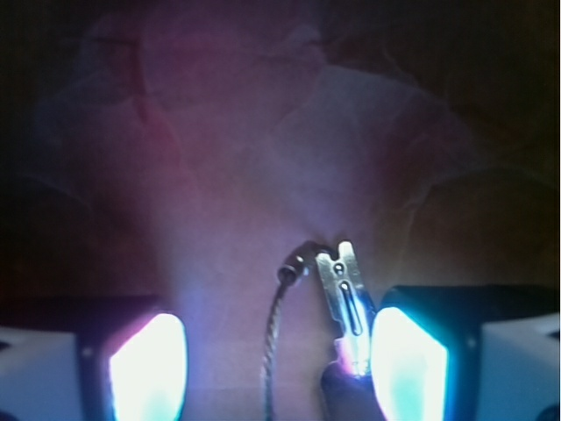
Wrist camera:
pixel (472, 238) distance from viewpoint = 6.9 cm
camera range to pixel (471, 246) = 6.9 cm
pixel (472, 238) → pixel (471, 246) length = 0.2 cm
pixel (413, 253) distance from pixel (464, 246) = 1.4 cm
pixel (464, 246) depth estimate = 6.9 cm
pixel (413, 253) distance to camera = 6.7 cm
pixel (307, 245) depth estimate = 6.4 cm
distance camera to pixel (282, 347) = 6.2 cm
